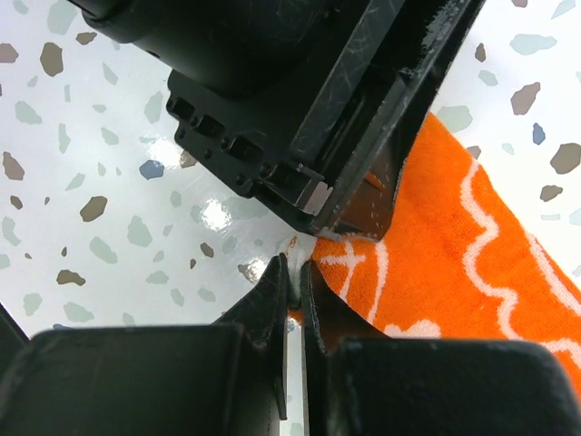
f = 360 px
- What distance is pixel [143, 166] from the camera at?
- 8.6in from the camera.
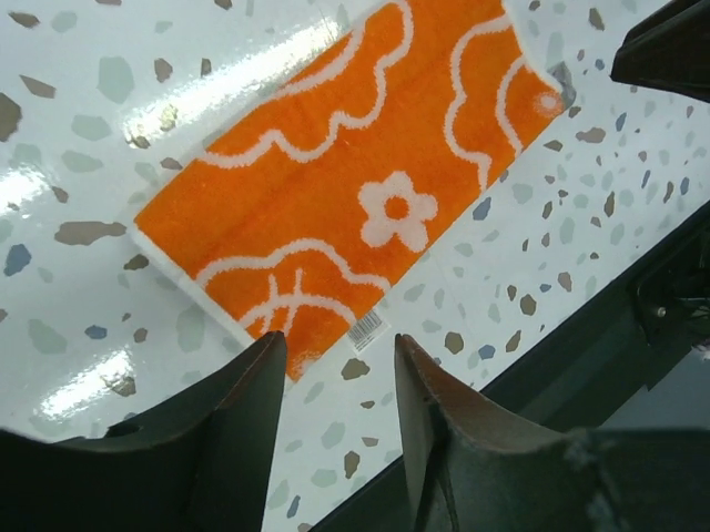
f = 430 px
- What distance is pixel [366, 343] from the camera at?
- 11.2in from the camera.
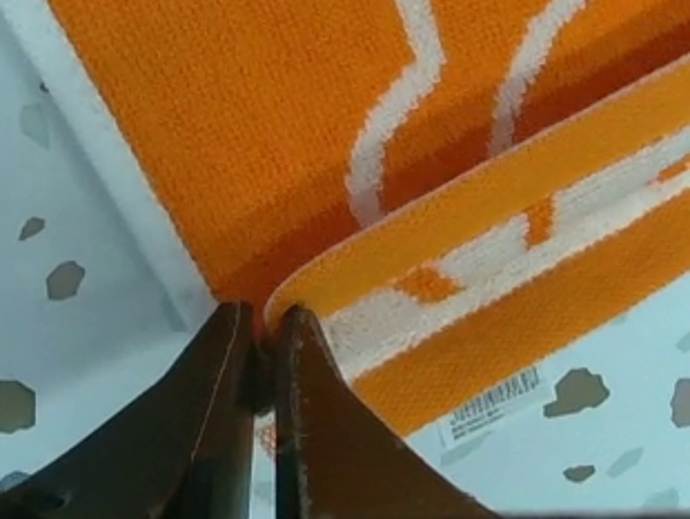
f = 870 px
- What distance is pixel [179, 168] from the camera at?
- 5.9in from the camera.
